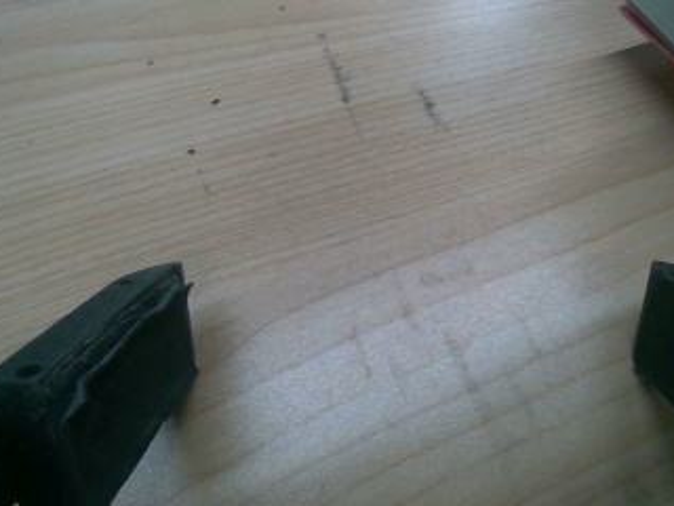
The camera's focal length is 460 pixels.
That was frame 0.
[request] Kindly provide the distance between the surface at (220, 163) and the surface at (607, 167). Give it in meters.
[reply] ~0.101 meters.
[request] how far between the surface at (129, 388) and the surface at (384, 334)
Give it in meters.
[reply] ~0.051 meters.
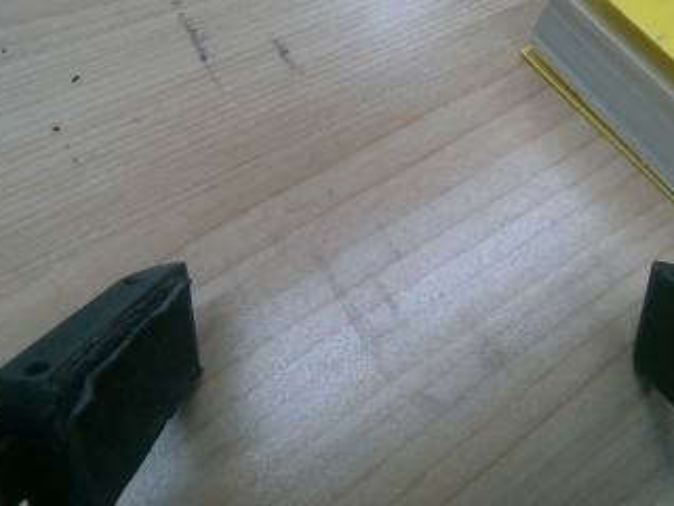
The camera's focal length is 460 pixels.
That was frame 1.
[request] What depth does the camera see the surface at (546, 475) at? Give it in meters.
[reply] ~0.086 meters.
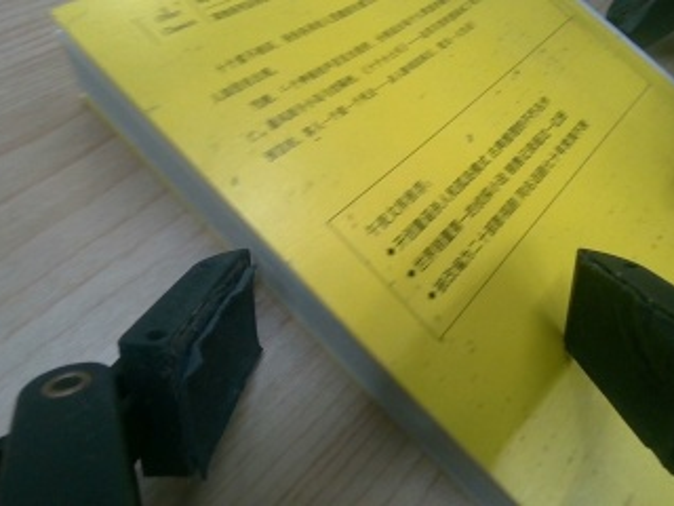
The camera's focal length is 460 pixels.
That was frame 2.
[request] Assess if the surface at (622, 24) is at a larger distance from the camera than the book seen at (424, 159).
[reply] Yes.
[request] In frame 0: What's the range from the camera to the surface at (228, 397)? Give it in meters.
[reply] ~0.096 meters.
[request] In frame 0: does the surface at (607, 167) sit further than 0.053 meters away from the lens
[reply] Yes.
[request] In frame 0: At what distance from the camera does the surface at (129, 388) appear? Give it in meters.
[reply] ~0.069 meters.
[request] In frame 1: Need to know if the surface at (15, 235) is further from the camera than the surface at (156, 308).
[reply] Yes.
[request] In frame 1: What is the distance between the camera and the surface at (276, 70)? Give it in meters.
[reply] ~0.133 meters.
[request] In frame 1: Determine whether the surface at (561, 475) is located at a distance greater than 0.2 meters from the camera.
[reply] No.
